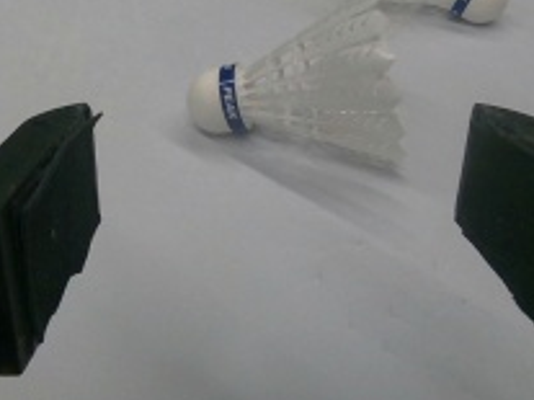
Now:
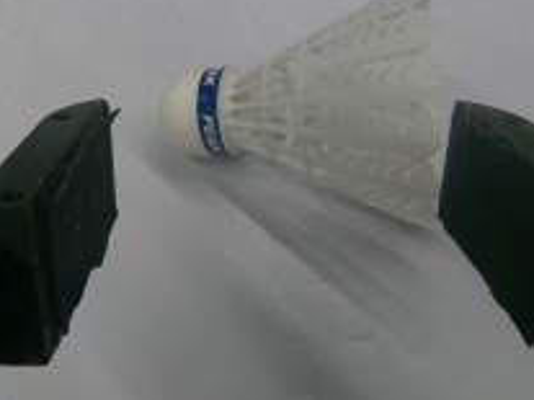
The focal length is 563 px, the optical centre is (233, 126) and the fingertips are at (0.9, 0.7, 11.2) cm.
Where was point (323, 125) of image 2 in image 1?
[313, 96]
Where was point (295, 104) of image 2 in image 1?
[291, 84]
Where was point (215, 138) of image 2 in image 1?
[233, 107]
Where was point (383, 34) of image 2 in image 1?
[352, 28]
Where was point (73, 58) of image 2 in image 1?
[114, 87]
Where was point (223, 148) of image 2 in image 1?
[241, 121]
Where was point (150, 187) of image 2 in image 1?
[180, 159]
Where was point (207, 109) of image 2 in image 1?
[228, 90]
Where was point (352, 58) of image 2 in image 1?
[331, 47]
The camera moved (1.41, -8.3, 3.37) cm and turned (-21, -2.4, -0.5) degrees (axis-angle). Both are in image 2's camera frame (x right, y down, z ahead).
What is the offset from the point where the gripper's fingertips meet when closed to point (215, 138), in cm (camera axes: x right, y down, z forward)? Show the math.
In image 1: (233, 107)
Lens distortion: small
With the camera's turn undone = (233, 107) rotated by (21, 2.4, 0.5) degrees = (259, -112)
Shift in y = -112 - 138 = -250 px
Pixels from centre = -112 - 126 = -238 px
Depth = (focal length * move down - pixels from centre * move ahead) / shift = (563 * (-8.3) - (-238) * 3.37) / (-250) = (-4672.9 - (-802.06)) / (-250) = -3870.84 / (-250) = 15.5 cm
Right of the camera = (x - centre x) * depth / focal length = (215 - 233) * 15.5 / 563 = -0.5 cm
Down from the camera = (y - centre y) * depth / focal length = (138 - 126) * 15.5 / 563 = 0.3 cm
From the fingertips = (right, down, depth) - fingertips = (-0.5, 0.3, 15.5) - (0.9, 0.7, 11.2) = (-1.4, -0.4, 4.3) cm
Between the fingers? no
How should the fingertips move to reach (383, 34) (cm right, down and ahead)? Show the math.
In image 1: (352, 28)
Lens distortion: small
With the camera's turn undone = (352, 28) rotated by (21, 2.4, 0.5) degrees = (399, -212)
Shift in y = -212 - 34 = -246 px
Pixels from centre = -212 - 126 = -338 px
Depth = (focal length * move down - pixels from centre * move ahead) / shift = (563 * (-8.3) - (-338) * 3.37) / (-246) = (-4672.9 - (-1139.06)) / (-246) = -3533.84 / (-246) = 14.4 cm
Right of the camera = (x - centre x) * depth / focal length = (383 - 233) * 14.4 / 563 = 3.8 cm
Down from the camera = (y - centre y) * depth / focal length = (34 - 126) * 14.4 / 563 = -2.4 cm
From the fingertips = (right, down, depth) - fingertips = (3.8, -2.4, 14.4) - (0.9, 0.7, 11.2) = (2.9, -3.1, 3.2) cm
Between the fingers? no
